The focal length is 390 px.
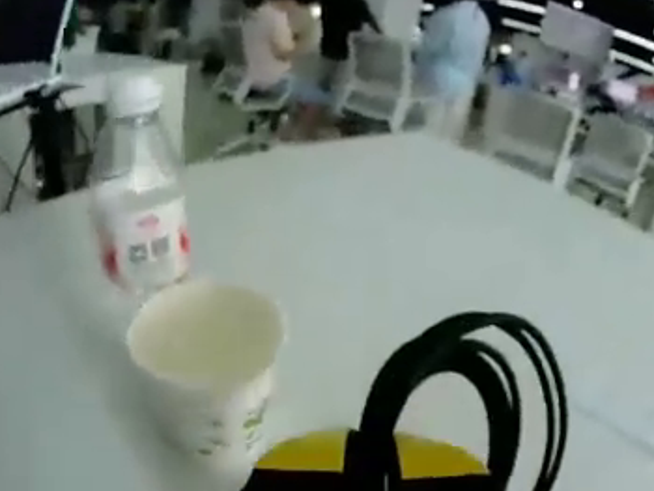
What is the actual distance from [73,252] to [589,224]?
0.745m

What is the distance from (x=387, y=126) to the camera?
7.301 ft

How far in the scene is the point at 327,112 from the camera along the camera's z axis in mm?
2623

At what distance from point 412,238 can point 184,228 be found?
283 mm

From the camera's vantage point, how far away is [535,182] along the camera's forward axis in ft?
2.424

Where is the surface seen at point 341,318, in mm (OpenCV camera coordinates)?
(11, 57, 307)

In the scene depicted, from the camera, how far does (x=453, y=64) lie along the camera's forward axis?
2246 mm

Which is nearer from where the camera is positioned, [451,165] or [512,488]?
[512,488]

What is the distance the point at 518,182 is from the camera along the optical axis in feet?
2.353

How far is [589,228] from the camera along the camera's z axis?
0.562 m

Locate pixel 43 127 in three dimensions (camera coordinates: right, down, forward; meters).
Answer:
(-0.506, -0.209, 0.550)

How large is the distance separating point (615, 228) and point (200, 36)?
17.325 ft

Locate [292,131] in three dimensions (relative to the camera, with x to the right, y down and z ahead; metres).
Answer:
(-0.252, -0.801, 2.716)

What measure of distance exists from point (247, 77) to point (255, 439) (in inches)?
98.16

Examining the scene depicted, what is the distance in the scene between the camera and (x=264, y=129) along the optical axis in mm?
2686

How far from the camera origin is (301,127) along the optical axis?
106.51 inches

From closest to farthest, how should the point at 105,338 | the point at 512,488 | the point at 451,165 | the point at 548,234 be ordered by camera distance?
1. the point at 512,488
2. the point at 105,338
3. the point at 548,234
4. the point at 451,165

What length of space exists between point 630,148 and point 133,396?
284.2cm

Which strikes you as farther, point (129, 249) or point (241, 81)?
point (241, 81)

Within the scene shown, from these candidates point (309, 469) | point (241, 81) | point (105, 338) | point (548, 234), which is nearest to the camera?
point (309, 469)

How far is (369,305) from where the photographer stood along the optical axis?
326 mm

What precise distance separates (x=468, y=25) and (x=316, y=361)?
2485mm

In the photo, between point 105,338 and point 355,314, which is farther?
point 355,314
